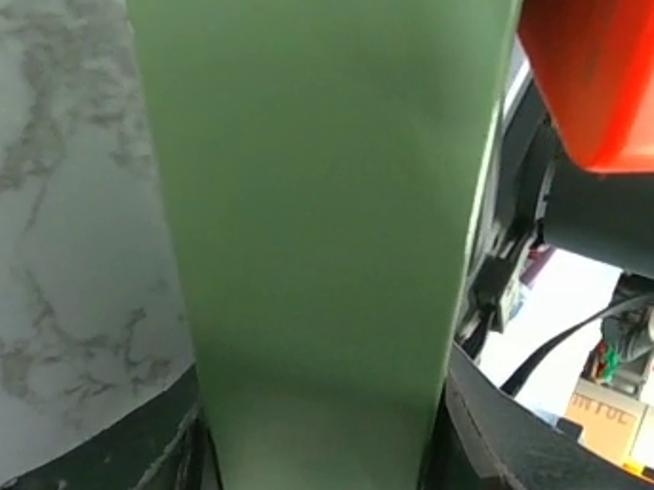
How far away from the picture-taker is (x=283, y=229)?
0.07m

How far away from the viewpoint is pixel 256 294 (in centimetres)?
8.0

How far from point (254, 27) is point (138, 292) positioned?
71mm

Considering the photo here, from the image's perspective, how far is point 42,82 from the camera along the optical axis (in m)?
0.09

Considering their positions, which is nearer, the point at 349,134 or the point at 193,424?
the point at 349,134

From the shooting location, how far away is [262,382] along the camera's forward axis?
92 millimetres

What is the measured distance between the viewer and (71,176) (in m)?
0.10

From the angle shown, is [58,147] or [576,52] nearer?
[576,52]

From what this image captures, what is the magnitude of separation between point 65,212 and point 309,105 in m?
0.05

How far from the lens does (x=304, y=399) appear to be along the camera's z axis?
0.311 feet

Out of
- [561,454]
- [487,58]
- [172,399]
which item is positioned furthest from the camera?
[172,399]

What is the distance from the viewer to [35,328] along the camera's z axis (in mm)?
104

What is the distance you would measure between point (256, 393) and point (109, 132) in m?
0.04

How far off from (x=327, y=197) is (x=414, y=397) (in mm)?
36

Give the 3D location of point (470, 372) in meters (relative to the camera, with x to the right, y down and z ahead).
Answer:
(0.022, 0.019, 0.113)

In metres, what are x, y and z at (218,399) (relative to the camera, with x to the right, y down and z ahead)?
(-0.014, 0.020, 0.095)

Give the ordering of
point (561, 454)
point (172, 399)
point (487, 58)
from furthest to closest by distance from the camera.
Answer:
point (172, 399)
point (561, 454)
point (487, 58)

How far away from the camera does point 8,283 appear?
9.8cm

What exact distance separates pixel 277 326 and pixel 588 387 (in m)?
4.27

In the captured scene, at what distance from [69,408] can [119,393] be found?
11 mm

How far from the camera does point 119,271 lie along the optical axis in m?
0.12

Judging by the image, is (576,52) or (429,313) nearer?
(576,52)

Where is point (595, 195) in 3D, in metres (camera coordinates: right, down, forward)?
(0.097, -0.018, 0.269)
